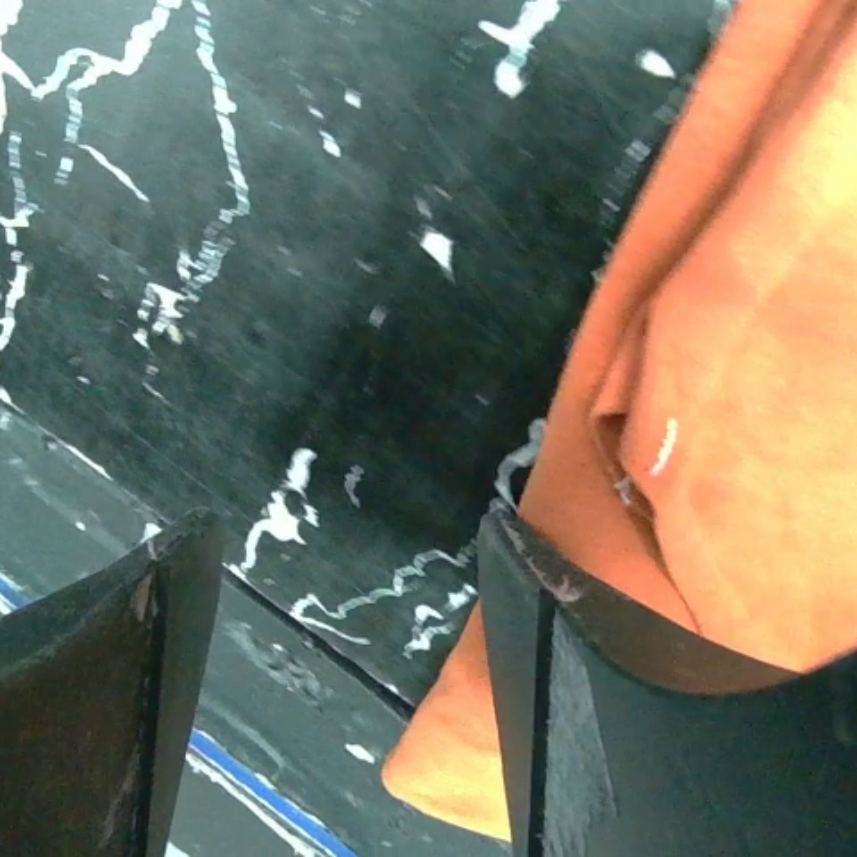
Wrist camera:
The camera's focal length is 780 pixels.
**left or right of the jaws: the rust-orange cloth at (850, 384)
Tell me briefly.**
From what I can see, right.

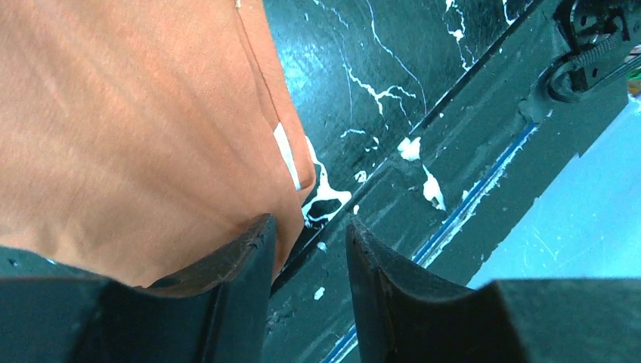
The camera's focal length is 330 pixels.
**left or right of the jaws: the orange cloth at (145, 101)
Tell me briefly.**
From what I can see, left.

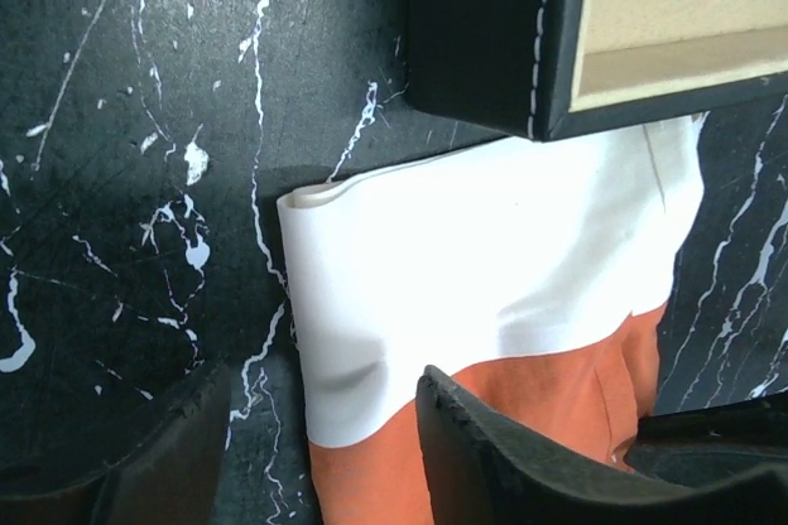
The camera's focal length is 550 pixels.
**left or right of the jaws: the box at (549, 70)
Tell me briefly.**
From what I can see, right.

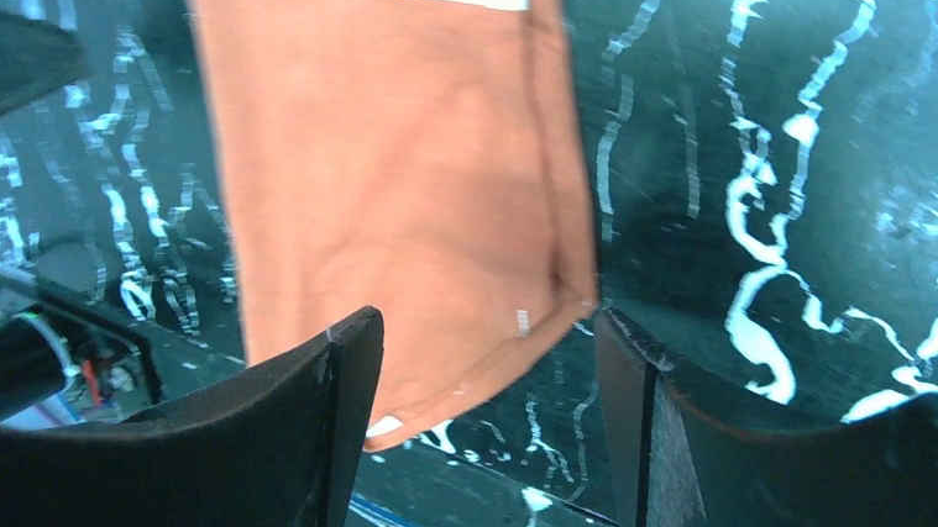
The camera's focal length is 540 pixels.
**left or right of the jaws: the rust-orange cloth at (405, 190)
Tell me briefly.**
From what I can see, left.

